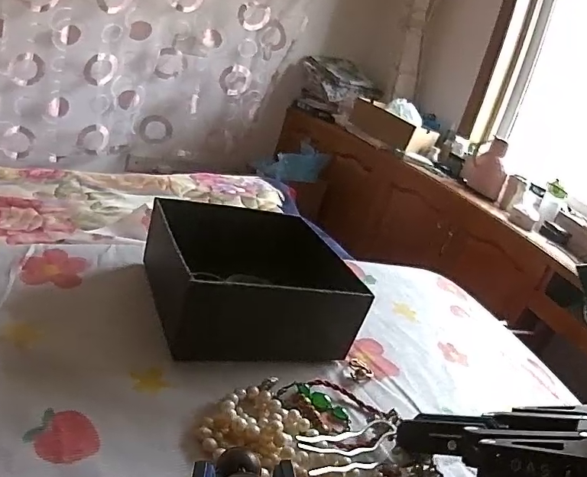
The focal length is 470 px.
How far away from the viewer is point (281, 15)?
6.920 feet

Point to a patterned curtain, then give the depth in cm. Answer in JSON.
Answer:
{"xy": [30, 6], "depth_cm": 152.9}

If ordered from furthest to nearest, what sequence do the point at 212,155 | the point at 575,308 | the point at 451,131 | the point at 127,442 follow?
the point at 212,155 → the point at 451,131 → the point at 575,308 → the point at 127,442

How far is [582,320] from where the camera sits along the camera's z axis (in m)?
1.208

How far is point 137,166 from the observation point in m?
2.117

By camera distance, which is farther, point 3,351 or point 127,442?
point 3,351

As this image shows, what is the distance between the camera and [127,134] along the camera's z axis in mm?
2019

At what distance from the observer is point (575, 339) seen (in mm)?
1206

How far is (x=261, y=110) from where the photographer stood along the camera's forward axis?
2.304 metres

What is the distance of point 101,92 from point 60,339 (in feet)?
6.207

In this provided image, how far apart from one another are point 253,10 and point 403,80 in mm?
773

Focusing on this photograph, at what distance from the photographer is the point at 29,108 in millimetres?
1718

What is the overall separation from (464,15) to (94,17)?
1655 millimetres

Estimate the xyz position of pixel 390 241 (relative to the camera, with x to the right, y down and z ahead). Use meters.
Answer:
(0.380, 0.001, 1.829)

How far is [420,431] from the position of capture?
24.1 centimetres

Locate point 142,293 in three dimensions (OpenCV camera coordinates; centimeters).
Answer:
(-10.8, 3.8, 32.6)

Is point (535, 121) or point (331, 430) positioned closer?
point (331, 430)

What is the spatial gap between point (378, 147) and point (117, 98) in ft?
3.691
